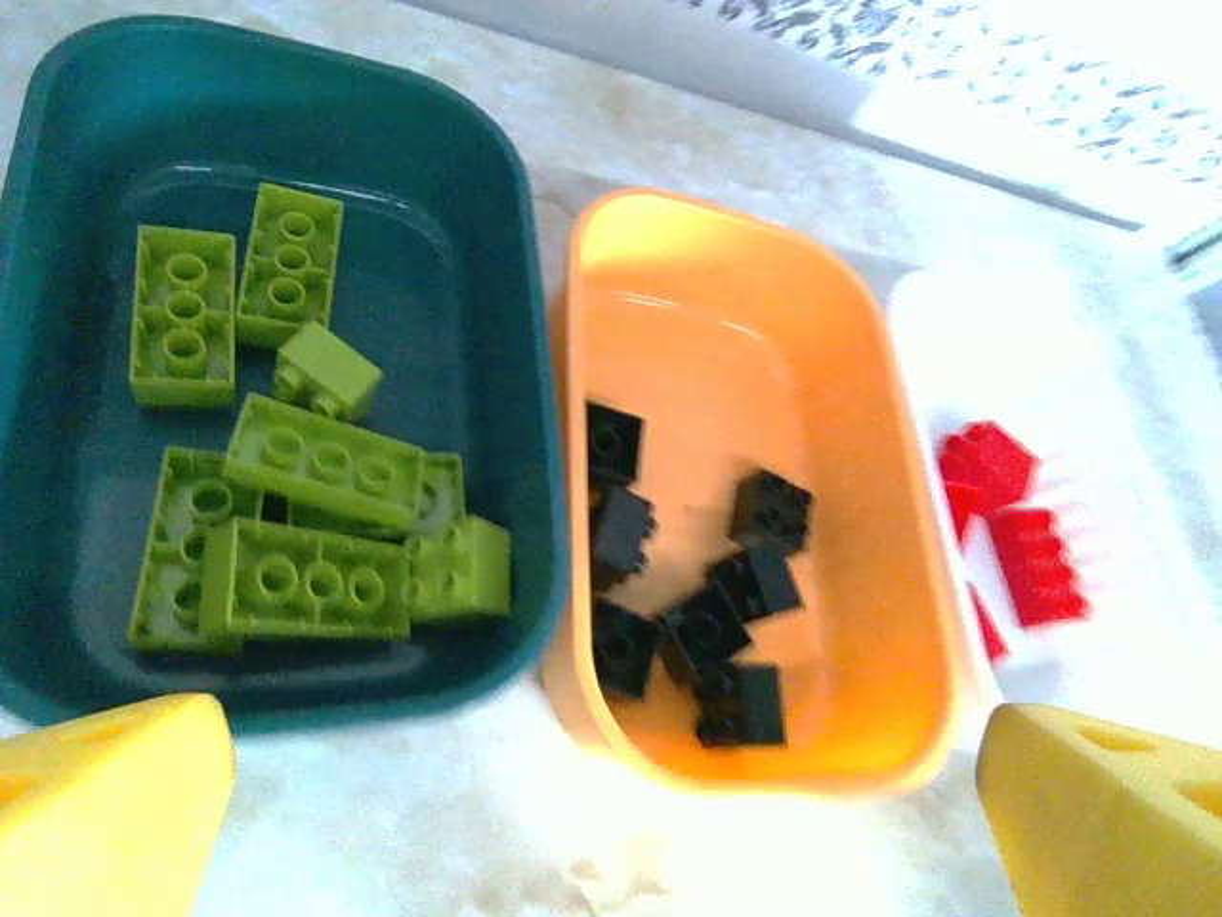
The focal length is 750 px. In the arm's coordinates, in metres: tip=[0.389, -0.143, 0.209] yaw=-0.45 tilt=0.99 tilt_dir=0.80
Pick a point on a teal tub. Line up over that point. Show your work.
Teal tub: pixel (58, 155)
Where the gripper would land: (351, 795)
Error right in the picture: about -0.129 m
Error up in the picture: about 0.183 m
Picture right, in the arm's axes = (cos(yaw), sin(yaw)) = (cos(-0.45), sin(-0.45)) = (0.900, -0.435)
Picture up, in the arm's axes = (-sin(yaw), cos(yaw)) = (0.435, 0.900)
Move = error right * picture right + error up * picture up = -0.129 * (0.900, -0.435) + 0.183 * (0.435, 0.900) = (-0.036, 0.221) m
Target = tip + move = (0.389, -0.143) + (-0.036, 0.221) = (0.353, 0.078) m
Distance to move = sqrt((-0.036)^2 + 0.221^2) = 0.224 m
Lined up already (within 0.02 m)? 0.224 >= 0.02, so no
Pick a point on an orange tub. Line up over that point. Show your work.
Orange tub: pixel (898, 537)
Where the gripper would land: (351, 795)
Error right in the picture: about 0.204 m
Error up in the picture: about 0.106 m
Picture right, in the arm's axes = (cos(yaw), sin(yaw)) = (cos(-0.45), sin(-0.45)) = (0.900, -0.435)
Picture up, in the arm's axes = (-sin(yaw), cos(yaw)) = (0.435, 0.900)
Move = error right * picture right + error up * picture up = 0.204 * (0.900, -0.435) + 0.106 * (0.435, 0.900) = (0.230, 0.007) m
Target = tip + move = (0.389, -0.143) + (0.230, 0.007) = (0.619, -0.136) m
Distance to move = sqrt(0.230^2 + 0.007^2) = 0.230 m
Lined up already (within 0.02 m)? 0.230 >= 0.02, so no
